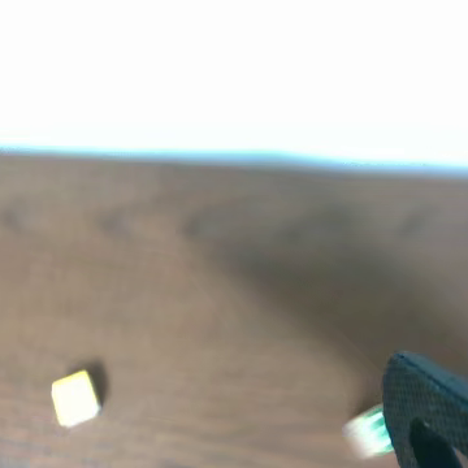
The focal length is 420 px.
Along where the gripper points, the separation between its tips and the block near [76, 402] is nineteen centimetres.
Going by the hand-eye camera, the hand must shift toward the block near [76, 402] down.
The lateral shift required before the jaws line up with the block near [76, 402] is eight centimetres left.
